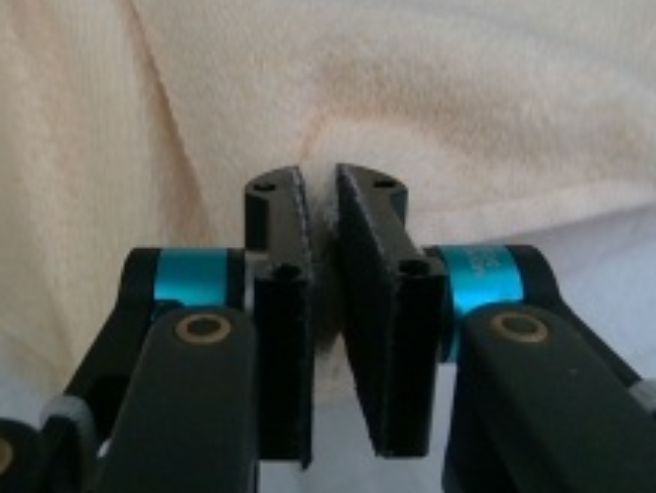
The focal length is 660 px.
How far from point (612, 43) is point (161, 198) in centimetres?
10.9

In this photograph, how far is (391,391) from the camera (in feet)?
0.278

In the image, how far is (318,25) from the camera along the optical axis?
0.476 ft

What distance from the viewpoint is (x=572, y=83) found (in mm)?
137

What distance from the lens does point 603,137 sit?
13.4 cm

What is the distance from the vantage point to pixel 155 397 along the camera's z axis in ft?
0.199

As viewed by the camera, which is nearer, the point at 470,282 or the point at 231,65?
the point at 470,282

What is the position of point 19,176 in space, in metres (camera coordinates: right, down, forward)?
(-0.075, -0.017, 0.151)

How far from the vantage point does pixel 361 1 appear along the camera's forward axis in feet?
0.501

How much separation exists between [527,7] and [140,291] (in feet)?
0.420

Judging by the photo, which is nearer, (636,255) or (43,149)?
(636,255)

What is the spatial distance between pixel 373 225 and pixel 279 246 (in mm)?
13

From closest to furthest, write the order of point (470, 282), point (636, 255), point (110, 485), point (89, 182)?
1. point (110, 485)
2. point (470, 282)
3. point (636, 255)
4. point (89, 182)

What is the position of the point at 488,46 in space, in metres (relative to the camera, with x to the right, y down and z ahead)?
(0.034, -0.043, 0.142)

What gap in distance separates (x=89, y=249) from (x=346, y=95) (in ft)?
0.221

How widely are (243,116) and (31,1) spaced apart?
0.237 ft

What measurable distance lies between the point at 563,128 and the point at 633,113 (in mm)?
13

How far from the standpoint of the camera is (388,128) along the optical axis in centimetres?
14.3

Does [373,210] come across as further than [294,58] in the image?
No

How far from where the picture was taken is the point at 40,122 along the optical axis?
6.19 inches

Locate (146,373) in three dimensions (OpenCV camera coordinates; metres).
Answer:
(-0.018, 0.012, 0.064)

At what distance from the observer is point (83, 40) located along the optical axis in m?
0.153

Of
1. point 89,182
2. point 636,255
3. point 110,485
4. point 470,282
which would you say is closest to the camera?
point 110,485
